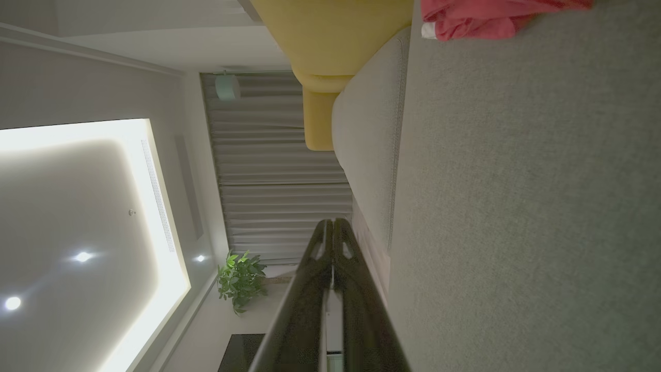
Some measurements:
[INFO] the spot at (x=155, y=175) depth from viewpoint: 2.82 m.
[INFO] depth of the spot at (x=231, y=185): 3.81 m.
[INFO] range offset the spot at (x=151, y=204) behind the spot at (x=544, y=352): 2.77 m.
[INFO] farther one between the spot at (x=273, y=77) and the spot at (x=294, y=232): The spot at (x=294, y=232).
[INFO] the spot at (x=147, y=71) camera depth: 2.65 m.
